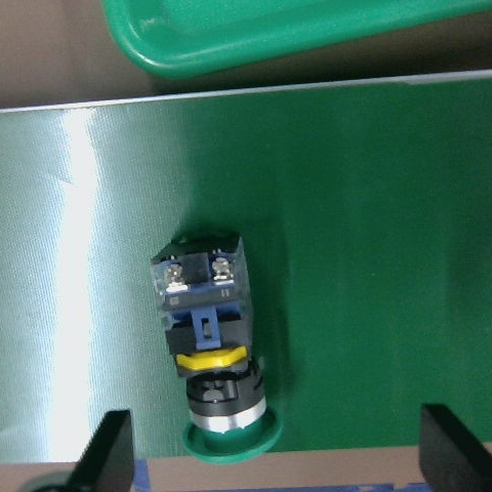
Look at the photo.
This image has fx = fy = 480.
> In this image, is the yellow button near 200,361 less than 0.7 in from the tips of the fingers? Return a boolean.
false
